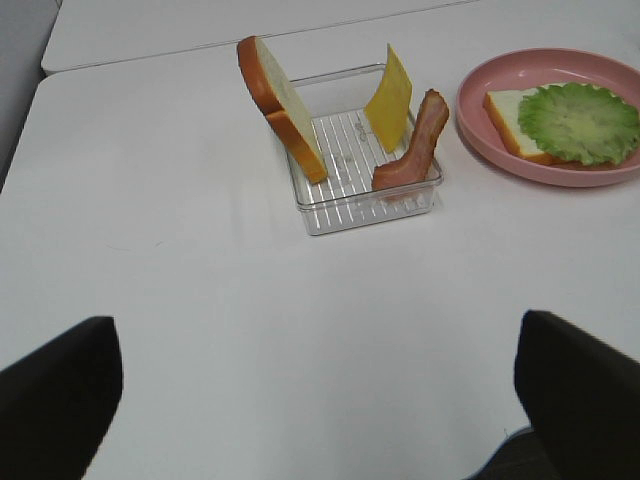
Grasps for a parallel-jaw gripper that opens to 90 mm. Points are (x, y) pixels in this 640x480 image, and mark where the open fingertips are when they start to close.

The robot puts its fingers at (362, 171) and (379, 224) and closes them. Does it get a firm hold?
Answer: Yes

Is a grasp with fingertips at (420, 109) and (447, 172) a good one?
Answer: No

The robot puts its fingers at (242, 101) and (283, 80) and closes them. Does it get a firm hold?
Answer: Yes

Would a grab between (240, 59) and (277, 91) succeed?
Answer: No

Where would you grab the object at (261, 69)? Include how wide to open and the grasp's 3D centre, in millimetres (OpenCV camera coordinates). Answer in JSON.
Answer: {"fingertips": [[232, 90], [289, 85]], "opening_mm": 51, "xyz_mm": [-51, -116, 440]}

